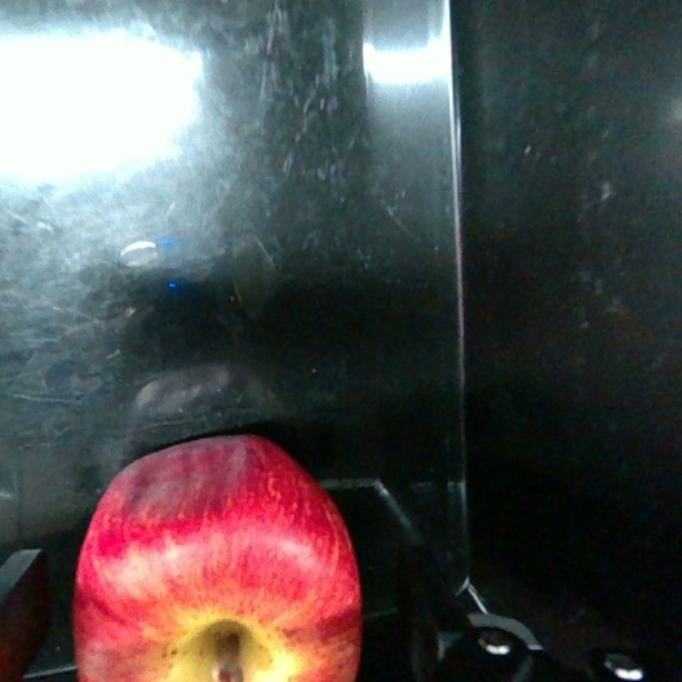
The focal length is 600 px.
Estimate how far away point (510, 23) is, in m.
0.14
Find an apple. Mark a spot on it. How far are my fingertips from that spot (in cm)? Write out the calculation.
Where the fingertips would meet: pixel (226, 561), depth: about 16.4 cm
Apple: pixel (219, 590), depth: about 11.6 cm
Ahead = object depth - fingertip depth = 11.6 - 16.4 = -4.8 cm
Right of the fingertips: about 0.2 cm
Down from the fingertips: about -1.3 cm
Straight-line distance = sqrt(ahead^2 + right^2 + down^2) = sqrt((-4.8)^2 + 0.2^2 + (-1.3)^2) = 5.0 cm
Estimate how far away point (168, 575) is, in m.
0.12
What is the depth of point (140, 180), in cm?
16.0
